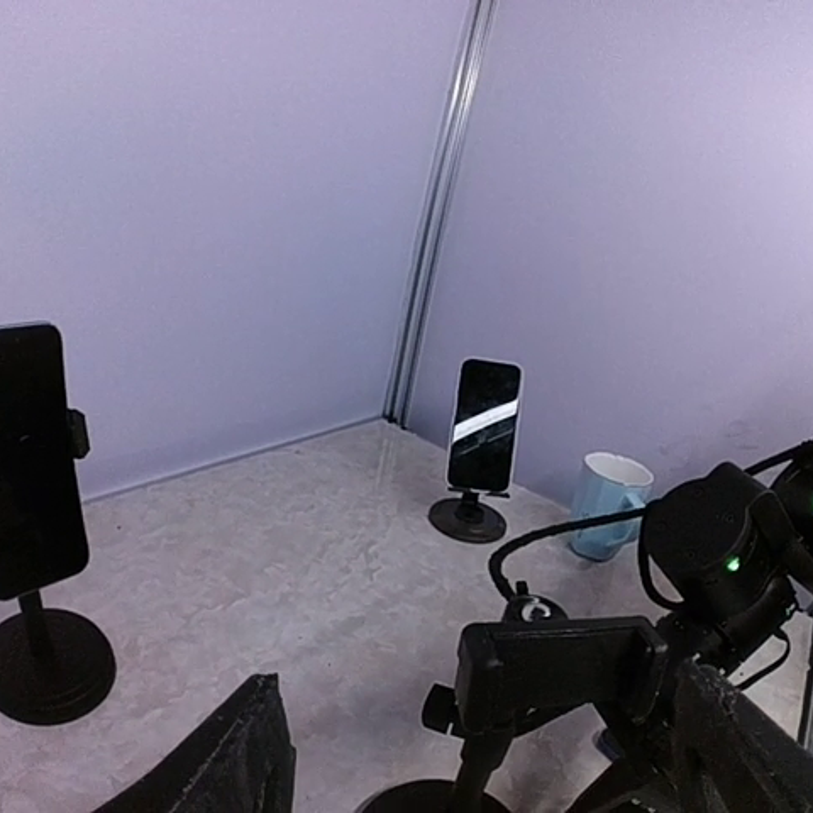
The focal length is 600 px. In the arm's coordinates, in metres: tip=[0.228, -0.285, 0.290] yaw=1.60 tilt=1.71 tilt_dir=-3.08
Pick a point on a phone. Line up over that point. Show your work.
Phone: at (4, 371)
Where the gripper would land: below the picture
Error right in the picture ≈ -0.238 m
Error up in the picture ≈ 0.160 m
Picture right, in the arm's axes = (cos(yaw), sin(yaw)) = (cos(1.60), sin(1.60)) = (-0.029, 1.000)
Picture up, in the arm's axes = (-sin(yaw), cos(yaw)) = (-1.000, -0.029)
Move = error right · picture right + error up · picture up = -0.238 · (-0.029, 1.000) + 0.160 · (-1.000, -0.029) = (-0.153, -0.243) m
Target = tip + move = (0.228, -0.285) + (-0.153, -0.243) = (0.075, -0.528) m
Distance to move = √((-0.153)² + (-0.243)²) = 0.287 m
Lined up already (within 0.02 m)? 0.287 ≥ 0.02, so no
